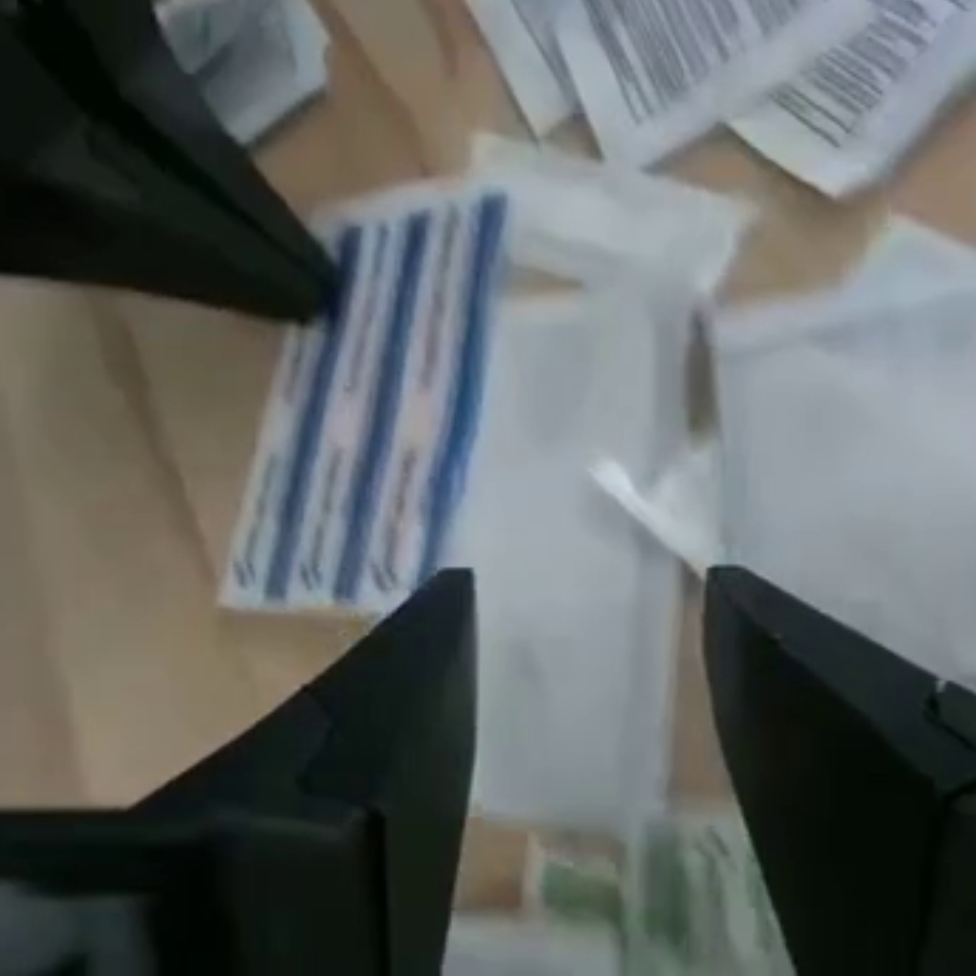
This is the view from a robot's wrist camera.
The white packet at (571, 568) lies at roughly 0.15 meters from the camera.
